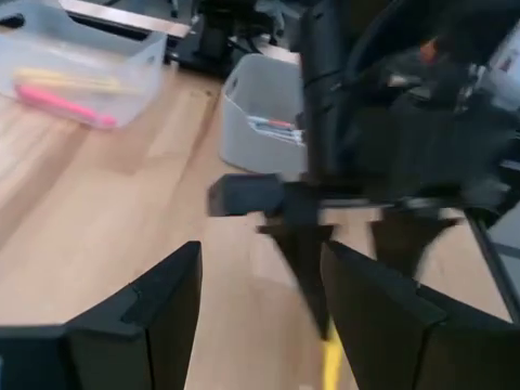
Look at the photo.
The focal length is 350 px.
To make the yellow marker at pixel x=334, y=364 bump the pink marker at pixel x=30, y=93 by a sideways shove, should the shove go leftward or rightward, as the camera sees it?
Leftward
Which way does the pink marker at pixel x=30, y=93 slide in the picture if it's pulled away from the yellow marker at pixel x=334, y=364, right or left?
Left
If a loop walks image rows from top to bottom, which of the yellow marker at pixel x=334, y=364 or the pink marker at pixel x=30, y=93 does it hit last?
The yellow marker
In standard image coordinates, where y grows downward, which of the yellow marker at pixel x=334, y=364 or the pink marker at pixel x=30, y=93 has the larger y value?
The yellow marker
